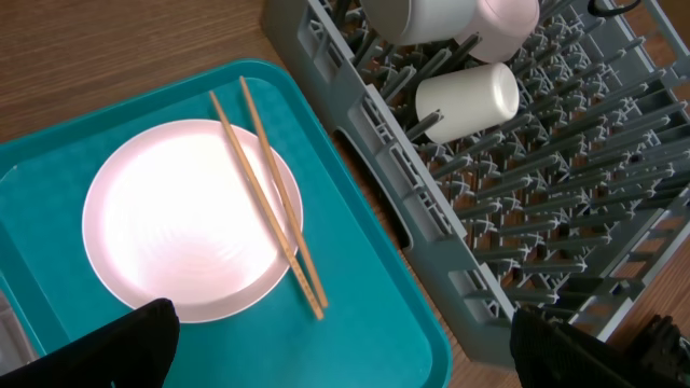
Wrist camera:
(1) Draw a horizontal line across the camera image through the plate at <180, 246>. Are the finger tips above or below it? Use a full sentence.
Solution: In the camera image, the finger tips are below the plate at <180, 246>.
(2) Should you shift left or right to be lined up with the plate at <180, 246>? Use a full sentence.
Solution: For alignment with the plate at <180, 246>, the direction of travel is left.
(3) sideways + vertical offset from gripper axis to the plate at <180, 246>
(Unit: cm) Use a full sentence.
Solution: The in-plane displacement from the gripper axis to the plate at <180, 246> amounts to 15.3 cm to the left and 11.3 cm down.
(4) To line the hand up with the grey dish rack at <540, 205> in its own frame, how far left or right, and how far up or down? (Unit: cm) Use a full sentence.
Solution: The in-plane displacement from the gripper axis to the grey dish rack at <540, 205> amounts to 24.2 cm to the right and 13.0 cm down.
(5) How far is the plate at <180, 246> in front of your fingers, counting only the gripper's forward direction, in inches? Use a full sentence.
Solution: Projected onto the approach axis, the distance from the fingertips to the plate at <180, 246> comes to 7.8 in.
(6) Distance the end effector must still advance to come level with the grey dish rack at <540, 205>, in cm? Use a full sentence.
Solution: Moving straight along its axis, the tool tip reaches the level of the grey dish rack at <540, 205> after 31.3 cm.
